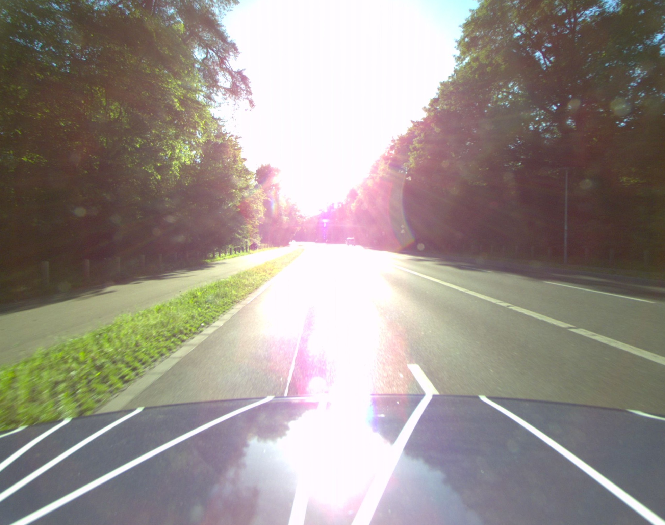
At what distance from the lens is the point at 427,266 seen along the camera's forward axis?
58.2 feet

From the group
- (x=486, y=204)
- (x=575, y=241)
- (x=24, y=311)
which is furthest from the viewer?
(x=486, y=204)

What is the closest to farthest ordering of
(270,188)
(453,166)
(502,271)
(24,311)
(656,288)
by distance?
(24,311) < (656,288) < (502,271) < (453,166) < (270,188)

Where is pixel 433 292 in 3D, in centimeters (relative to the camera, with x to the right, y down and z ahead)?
(307, 87, 957)

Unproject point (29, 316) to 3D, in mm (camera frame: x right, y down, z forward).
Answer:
(-6781, 1193, 6786)

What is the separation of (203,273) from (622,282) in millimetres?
16878

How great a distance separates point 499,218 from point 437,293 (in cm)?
2514

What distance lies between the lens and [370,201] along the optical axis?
64.0 meters

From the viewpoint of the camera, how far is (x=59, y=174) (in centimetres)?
992

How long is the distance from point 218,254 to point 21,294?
18.2 metres

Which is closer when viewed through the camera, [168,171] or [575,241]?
[168,171]

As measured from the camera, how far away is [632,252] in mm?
16450

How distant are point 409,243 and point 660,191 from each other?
36.6 meters

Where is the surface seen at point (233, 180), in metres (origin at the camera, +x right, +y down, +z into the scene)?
(-7.08, -5.83, 21.22)

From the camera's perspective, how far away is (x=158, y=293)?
9.88 m

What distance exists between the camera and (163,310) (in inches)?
275

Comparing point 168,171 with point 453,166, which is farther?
point 453,166

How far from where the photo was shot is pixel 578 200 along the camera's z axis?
64.9 ft

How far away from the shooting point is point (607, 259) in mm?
18089

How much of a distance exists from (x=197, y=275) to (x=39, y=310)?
695 cm

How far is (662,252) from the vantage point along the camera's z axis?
14705mm

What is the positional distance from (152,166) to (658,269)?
22.6 m

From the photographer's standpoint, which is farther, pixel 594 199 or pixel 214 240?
pixel 214 240
